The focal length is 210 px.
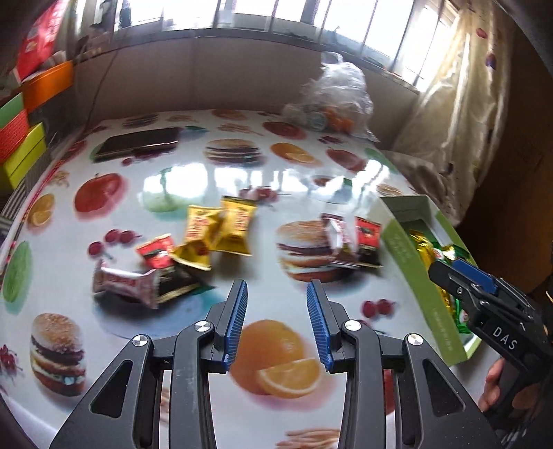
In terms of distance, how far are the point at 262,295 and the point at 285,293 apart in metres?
0.021

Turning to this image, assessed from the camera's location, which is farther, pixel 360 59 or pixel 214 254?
pixel 360 59

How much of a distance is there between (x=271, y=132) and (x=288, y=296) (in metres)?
0.345

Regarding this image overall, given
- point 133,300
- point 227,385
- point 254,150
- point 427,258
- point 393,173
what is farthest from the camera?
point 393,173

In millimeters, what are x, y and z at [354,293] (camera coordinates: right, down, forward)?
(82, 63, 203)

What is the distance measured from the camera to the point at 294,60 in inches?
16.81

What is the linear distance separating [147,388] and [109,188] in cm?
28.6

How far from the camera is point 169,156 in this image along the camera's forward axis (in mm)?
294

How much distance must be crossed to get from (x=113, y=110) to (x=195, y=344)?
607 mm

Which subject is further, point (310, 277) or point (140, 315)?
point (310, 277)

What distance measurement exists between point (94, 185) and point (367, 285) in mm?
389

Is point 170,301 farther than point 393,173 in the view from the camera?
No

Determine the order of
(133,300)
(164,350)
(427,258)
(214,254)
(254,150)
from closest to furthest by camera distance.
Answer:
1. (164,350)
2. (133,300)
3. (214,254)
4. (427,258)
5. (254,150)

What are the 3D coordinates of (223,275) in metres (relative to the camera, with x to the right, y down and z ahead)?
(-0.048, 0.040, 0.190)

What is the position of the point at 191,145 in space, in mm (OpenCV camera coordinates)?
(-143, -147, 323)

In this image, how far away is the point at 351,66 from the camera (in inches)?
13.49

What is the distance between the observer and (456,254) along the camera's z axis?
221 mm

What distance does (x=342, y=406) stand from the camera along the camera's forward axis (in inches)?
5.05

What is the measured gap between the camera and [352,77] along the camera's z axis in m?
0.359

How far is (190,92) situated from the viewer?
0.426m

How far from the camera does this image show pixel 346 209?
288 millimetres

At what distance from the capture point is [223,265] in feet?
0.644

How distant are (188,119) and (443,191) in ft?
2.614
